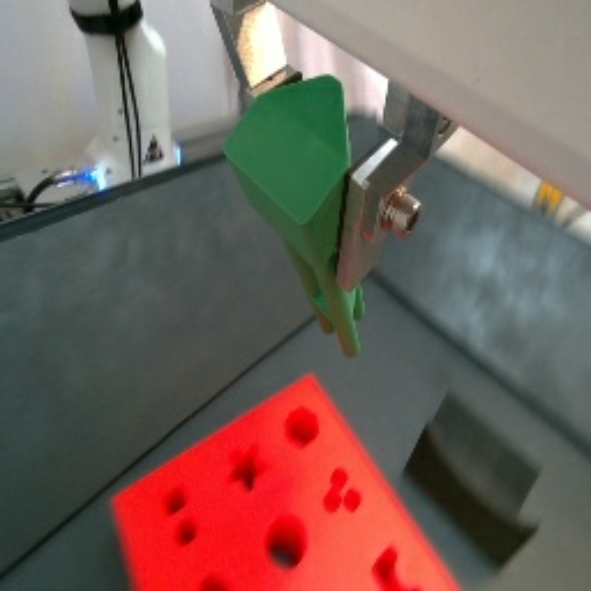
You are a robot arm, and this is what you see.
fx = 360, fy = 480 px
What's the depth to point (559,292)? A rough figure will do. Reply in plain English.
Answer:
54cm or so.
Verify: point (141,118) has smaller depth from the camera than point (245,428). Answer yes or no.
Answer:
No.
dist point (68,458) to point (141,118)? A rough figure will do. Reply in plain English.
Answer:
37cm
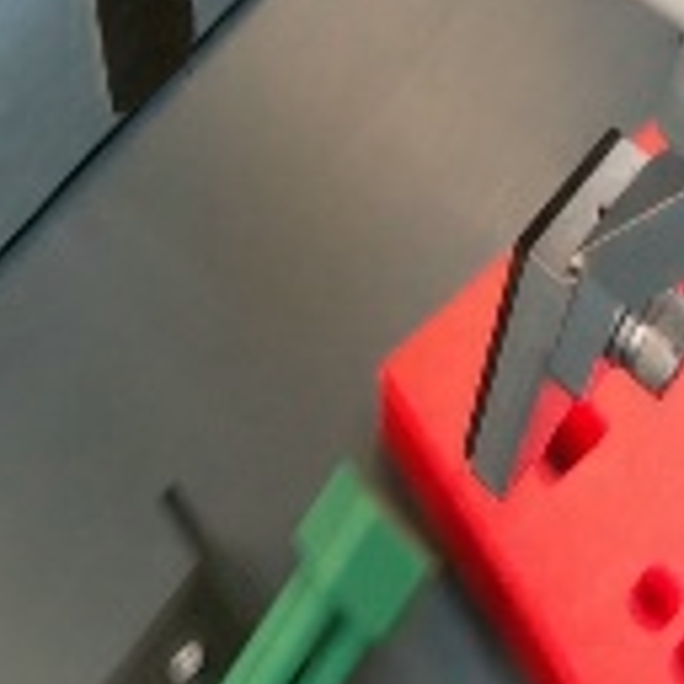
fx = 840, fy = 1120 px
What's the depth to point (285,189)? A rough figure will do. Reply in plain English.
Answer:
42cm or so.
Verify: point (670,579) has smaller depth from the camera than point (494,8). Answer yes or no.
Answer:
Yes.
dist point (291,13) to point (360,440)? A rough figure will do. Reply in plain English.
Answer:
19cm
